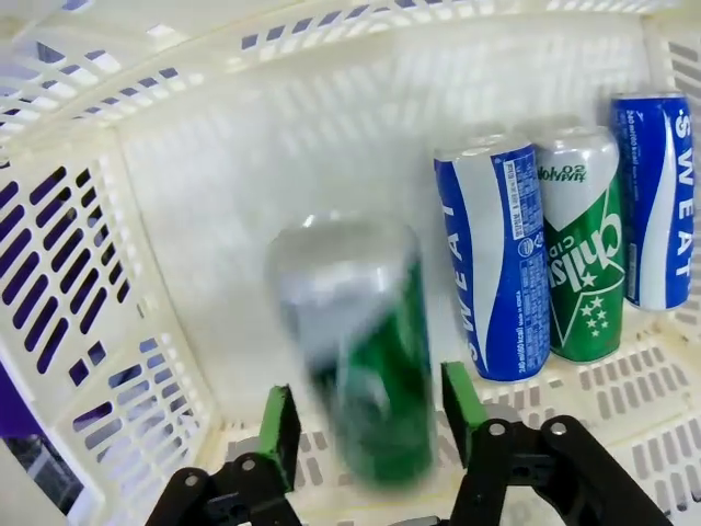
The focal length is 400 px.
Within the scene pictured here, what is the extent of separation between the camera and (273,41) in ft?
0.512

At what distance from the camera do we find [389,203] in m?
0.228

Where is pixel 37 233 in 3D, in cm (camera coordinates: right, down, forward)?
(-15.1, -1.7, 14.9)

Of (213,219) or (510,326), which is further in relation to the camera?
(213,219)

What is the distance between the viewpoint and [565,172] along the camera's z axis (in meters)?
0.172

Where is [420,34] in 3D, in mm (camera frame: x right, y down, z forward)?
(37, -129, 190)

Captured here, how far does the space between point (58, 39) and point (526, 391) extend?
0.302 m

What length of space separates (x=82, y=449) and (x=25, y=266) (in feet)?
0.299

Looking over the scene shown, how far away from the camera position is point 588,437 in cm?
8.7

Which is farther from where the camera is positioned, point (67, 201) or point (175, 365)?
point (175, 365)

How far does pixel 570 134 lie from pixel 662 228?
0.078 meters

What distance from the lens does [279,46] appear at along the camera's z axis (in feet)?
0.561

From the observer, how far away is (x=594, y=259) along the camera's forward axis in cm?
18.2

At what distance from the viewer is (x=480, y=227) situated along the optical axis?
183 mm

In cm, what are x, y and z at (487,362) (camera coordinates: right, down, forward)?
(7.7, 5.2, 21.2)

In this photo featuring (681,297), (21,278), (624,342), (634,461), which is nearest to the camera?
(21,278)

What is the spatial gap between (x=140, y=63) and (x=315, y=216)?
13.5 cm

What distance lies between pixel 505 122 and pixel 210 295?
214 mm

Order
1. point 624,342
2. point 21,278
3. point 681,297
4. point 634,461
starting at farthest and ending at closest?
point 624,342 → point 681,297 → point 634,461 → point 21,278

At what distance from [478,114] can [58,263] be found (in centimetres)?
23.9

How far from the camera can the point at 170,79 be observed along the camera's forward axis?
0.163 meters

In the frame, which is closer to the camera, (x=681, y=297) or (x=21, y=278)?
(x=21, y=278)

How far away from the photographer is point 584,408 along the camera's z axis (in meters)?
0.214
